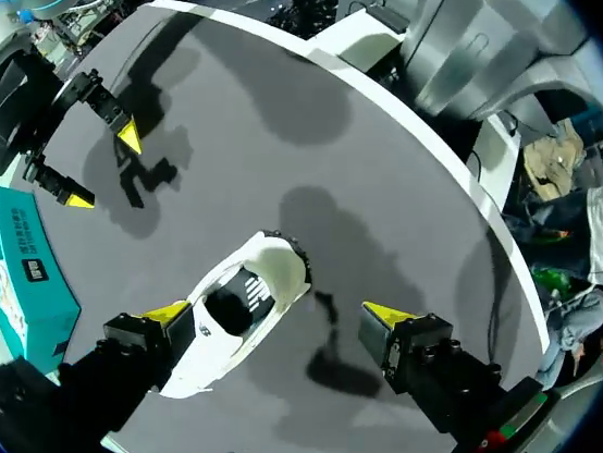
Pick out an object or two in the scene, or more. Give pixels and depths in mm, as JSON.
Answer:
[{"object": "shoe", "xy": [236, 310], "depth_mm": 241}]

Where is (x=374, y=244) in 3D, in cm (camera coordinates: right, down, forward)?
(9.6, 2.3, 29.0)

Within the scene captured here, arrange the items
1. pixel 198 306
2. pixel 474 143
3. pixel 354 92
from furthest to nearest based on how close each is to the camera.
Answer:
pixel 474 143 → pixel 354 92 → pixel 198 306

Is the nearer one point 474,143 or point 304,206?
point 304,206

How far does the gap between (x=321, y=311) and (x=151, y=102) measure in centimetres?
43.1

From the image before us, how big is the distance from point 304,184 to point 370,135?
12.3 centimetres

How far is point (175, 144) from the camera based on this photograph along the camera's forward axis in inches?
11.43

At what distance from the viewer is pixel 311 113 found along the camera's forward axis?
0.301 metres

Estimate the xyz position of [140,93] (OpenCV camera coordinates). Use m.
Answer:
(-0.293, -0.249, 0.296)

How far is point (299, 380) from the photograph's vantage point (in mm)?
274

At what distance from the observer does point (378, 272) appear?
0.288 m

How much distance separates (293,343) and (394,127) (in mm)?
339

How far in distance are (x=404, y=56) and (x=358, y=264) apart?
634 millimetres

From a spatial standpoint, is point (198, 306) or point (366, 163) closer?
point (198, 306)

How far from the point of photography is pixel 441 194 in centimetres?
30.0

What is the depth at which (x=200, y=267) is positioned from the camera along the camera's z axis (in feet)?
0.918

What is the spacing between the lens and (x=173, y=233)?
0.281 meters

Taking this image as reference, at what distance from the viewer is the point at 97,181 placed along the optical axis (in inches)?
11.06
